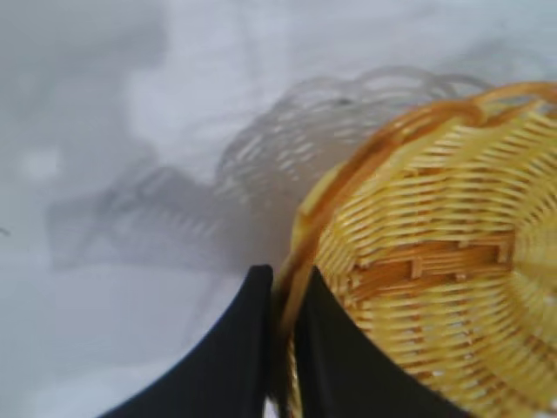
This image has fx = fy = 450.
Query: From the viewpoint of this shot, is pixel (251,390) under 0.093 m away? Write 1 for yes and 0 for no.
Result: 1
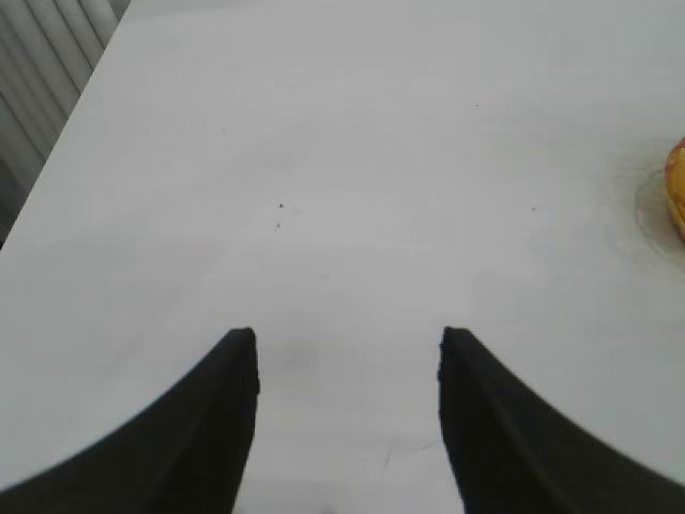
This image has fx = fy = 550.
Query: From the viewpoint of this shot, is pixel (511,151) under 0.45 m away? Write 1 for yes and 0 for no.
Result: 1
